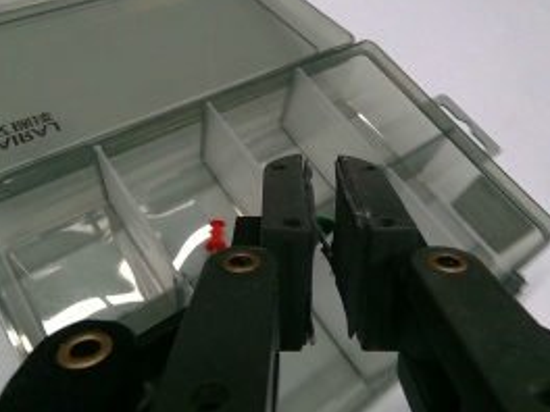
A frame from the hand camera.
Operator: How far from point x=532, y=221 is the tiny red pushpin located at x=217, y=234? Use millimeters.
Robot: My estimate is 138 mm.
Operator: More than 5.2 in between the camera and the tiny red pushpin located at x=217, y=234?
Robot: yes
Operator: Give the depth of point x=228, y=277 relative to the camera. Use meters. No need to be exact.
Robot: It's 0.07 m away.
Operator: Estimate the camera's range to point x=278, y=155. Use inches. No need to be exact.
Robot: Estimated at 9 in.
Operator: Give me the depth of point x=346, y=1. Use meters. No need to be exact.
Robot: It's about 0.31 m away.
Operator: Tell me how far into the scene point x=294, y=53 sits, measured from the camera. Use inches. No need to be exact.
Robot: Looks like 10 in.
